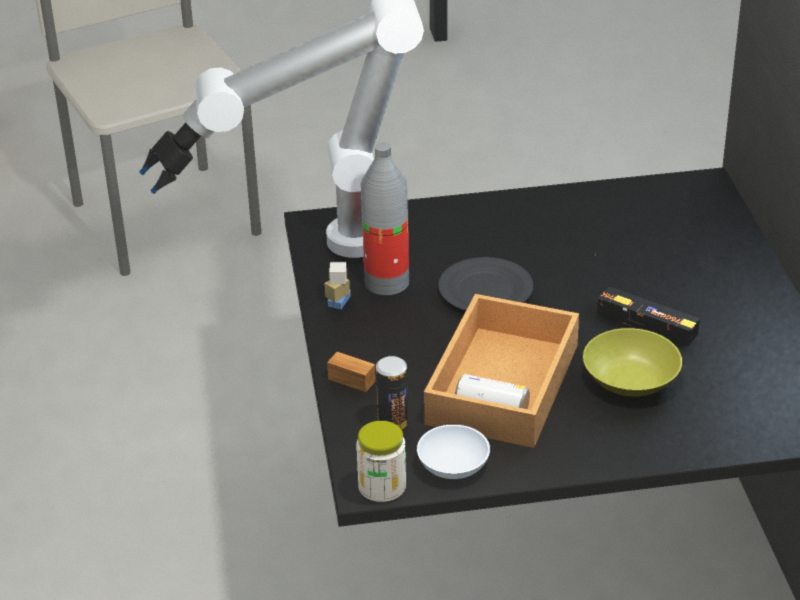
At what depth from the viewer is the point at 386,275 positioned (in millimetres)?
3215

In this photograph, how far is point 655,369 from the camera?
3031mm

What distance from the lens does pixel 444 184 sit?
15.504 ft

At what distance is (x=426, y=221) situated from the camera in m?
3.446

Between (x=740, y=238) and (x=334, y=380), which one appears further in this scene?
(x=740, y=238)

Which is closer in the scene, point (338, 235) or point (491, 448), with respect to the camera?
point (491, 448)

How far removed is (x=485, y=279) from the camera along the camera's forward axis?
3271 millimetres

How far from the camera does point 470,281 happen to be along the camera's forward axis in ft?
10.718

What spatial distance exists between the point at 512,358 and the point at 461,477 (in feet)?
1.169

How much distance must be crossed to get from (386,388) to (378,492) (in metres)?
0.194

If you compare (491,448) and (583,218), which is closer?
(491,448)

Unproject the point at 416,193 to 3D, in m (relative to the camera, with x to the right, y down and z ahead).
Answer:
(0.047, -0.300, 4.691)

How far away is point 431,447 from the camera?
2.862 m

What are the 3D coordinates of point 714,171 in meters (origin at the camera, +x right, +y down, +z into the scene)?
(0.677, -0.276, 3.577)

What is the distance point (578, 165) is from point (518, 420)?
6.731ft

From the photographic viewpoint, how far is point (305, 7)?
5.629m

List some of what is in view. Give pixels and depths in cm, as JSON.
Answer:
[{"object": "bottle", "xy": [385, 224], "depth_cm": 314.4}, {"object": "can", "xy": [392, 391], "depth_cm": 285.8}]

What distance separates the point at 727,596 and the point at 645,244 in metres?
0.753
